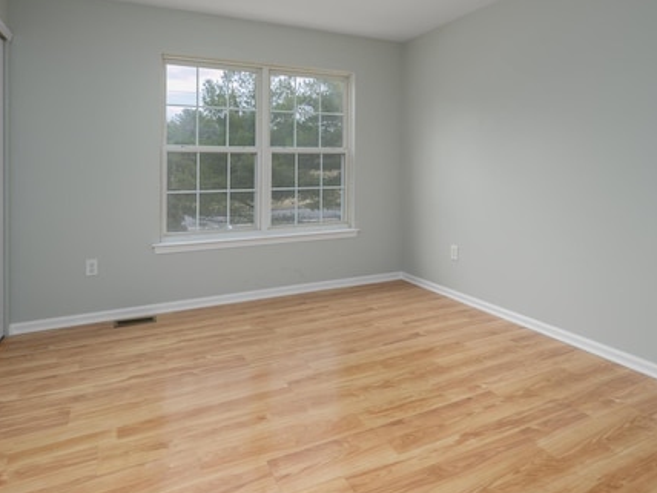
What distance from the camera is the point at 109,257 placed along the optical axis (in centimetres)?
364

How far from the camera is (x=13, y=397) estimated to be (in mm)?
2386

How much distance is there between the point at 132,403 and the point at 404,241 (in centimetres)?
332

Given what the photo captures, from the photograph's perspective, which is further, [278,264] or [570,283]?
[278,264]

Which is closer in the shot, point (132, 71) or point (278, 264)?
point (132, 71)

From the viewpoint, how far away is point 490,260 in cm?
390

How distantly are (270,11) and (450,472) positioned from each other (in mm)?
3611

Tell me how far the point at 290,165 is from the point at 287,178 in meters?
0.14

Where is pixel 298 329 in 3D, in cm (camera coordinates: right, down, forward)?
(-23, 63, 349)

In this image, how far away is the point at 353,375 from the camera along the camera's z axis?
8.92 ft

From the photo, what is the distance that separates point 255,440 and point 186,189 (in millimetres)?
2541

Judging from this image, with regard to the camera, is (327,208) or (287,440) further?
(327,208)

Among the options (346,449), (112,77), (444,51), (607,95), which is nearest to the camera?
(346,449)

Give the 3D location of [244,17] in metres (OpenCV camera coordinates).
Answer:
(-0.74, -2.00, 3.93)

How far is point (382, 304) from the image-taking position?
162 inches

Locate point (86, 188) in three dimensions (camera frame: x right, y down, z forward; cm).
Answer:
(-190, -46, 351)

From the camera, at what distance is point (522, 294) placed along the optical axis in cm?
361

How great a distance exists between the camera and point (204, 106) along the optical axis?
13.1 feet

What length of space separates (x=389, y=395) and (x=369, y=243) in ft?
8.22

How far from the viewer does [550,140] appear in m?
3.30

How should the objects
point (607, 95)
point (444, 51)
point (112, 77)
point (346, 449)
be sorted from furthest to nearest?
point (444, 51), point (112, 77), point (607, 95), point (346, 449)

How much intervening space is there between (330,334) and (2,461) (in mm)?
2073

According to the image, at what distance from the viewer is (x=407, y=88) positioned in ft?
15.6
